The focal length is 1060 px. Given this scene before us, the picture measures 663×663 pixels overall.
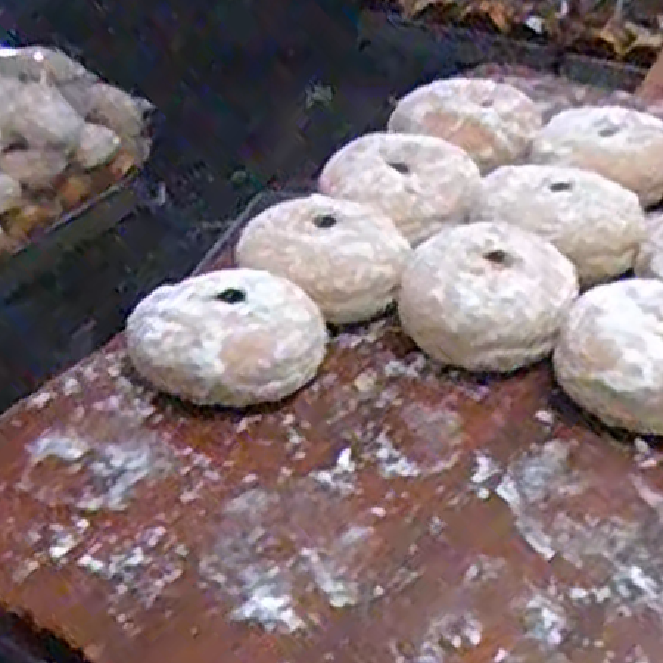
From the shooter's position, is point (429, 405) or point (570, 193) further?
point (570, 193)

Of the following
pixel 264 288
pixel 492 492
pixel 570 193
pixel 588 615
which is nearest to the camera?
pixel 588 615

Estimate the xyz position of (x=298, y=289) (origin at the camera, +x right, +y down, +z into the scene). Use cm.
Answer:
(-1.6, -2.0, 50.9)

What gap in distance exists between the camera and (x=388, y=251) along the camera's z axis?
1.767 ft

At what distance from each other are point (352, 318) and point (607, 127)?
217 millimetres

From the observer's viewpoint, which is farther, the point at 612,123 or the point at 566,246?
the point at 612,123

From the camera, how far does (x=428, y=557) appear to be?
419 millimetres

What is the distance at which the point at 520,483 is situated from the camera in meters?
0.453

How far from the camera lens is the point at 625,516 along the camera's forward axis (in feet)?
1.439

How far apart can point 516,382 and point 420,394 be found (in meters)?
0.046

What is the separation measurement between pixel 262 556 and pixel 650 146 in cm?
35.6

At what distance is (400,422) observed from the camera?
1.589ft

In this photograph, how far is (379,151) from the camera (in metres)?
0.628

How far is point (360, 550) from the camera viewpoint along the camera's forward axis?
0.422 m

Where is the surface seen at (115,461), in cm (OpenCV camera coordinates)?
(-9.5, 5.8, 45.9)

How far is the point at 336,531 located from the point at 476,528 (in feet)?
0.189

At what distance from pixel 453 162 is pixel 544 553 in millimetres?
275

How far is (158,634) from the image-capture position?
38.8 centimetres

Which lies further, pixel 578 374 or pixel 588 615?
pixel 578 374

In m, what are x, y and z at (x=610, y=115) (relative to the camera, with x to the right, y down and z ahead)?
(0.163, -0.125, 0.646)

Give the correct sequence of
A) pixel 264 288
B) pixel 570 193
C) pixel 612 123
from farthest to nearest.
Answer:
pixel 612 123, pixel 570 193, pixel 264 288

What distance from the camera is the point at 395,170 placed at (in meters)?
0.609

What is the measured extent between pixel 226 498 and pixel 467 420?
118 mm
